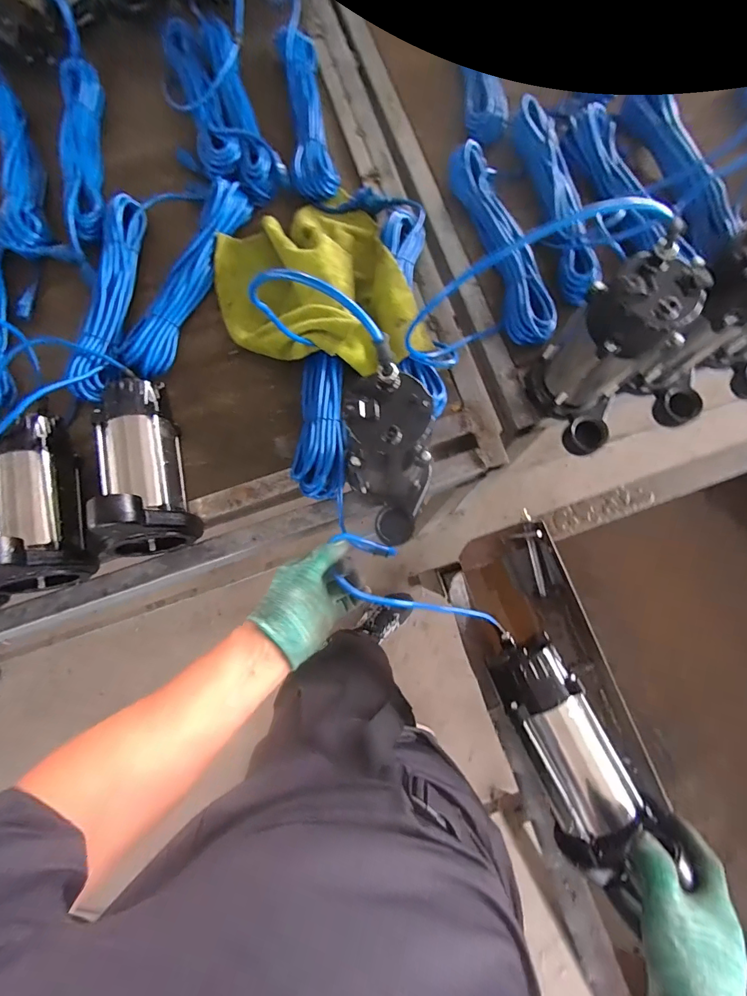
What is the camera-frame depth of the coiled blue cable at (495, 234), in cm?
66.9
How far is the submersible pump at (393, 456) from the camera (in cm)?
49.7
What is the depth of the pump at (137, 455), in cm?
55.8
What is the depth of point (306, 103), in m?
0.721
